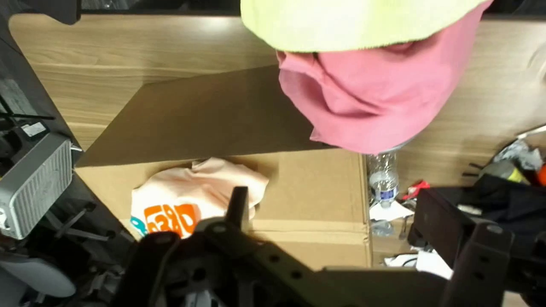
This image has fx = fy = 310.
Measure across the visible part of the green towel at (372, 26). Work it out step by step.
True span ≈ 15.4 cm
Edge pixels: (245, 26), (448, 26)
Apparent span = 448 − 245 = 203 px
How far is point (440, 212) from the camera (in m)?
0.14
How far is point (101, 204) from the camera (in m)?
2.44
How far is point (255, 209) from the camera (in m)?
0.51
